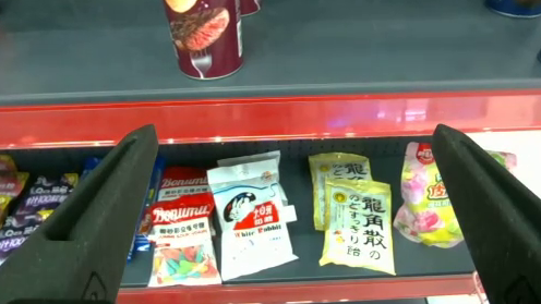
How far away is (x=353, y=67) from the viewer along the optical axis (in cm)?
35.5

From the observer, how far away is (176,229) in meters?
0.671

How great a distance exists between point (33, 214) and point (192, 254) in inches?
13.97

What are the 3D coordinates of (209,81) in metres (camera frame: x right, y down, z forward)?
(-0.058, -0.067, 0.337)

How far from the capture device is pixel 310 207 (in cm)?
74.2

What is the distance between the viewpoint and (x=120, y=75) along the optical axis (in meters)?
0.350

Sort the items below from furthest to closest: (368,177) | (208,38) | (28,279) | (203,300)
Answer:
(368,177) > (203,300) > (208,38) > (28,279)

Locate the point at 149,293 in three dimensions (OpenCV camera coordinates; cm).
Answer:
(-21.5, 25.3, 63.4)

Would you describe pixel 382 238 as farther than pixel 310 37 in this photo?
Yes

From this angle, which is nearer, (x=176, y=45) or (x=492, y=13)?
(x=176, y=45)

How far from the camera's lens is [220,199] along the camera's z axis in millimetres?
698

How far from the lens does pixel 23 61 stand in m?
0.375

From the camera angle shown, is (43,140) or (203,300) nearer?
(43,140)

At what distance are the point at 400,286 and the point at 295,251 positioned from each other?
0.198m

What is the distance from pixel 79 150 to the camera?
0.782m

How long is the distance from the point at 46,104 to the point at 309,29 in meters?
0.282

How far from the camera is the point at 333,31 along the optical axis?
0.409 m

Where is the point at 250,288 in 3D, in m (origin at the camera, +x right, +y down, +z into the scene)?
(-0.037, 0.243, 0.637)

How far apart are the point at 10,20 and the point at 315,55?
15.46 inches

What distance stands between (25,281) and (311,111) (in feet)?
0.920

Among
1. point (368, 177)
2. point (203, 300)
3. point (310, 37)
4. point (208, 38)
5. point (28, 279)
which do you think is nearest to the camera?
point (28, 279)

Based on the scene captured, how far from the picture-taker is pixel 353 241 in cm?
66.3

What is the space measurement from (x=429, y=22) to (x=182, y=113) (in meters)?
0.311
